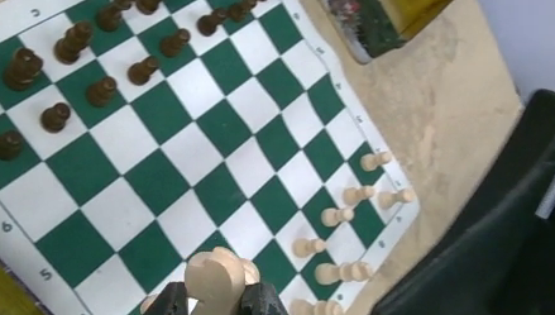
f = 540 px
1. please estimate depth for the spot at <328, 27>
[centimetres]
52.4 centimeters
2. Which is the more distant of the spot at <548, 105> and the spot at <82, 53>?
the spot at <82, 53>
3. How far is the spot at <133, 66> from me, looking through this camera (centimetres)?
38.0 centimeters
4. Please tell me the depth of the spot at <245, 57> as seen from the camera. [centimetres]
45.3 centimeters
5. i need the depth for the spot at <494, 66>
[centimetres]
69.6 centimeters
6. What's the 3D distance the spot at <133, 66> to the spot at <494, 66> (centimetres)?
48.9 centimeters
